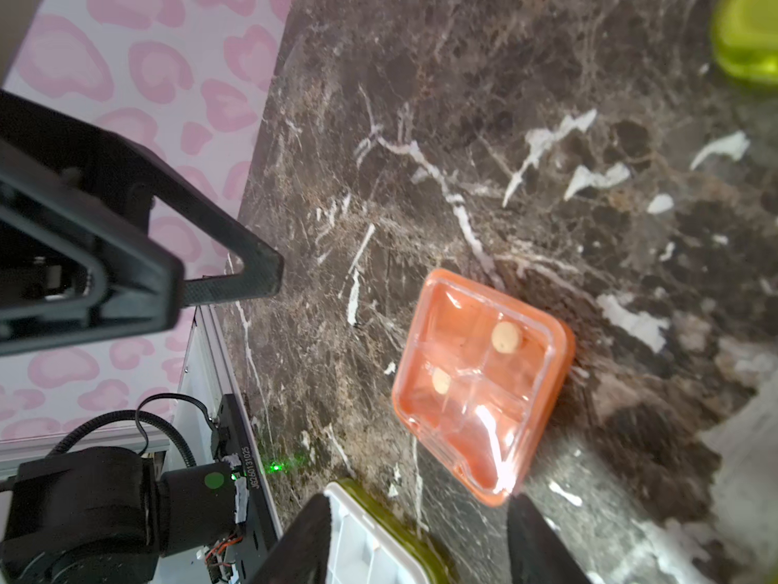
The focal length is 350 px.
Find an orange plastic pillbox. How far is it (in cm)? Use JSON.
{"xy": [489, 352], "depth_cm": 13.5}
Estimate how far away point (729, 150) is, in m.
0.098
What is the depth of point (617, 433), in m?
0.113
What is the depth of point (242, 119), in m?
0.448
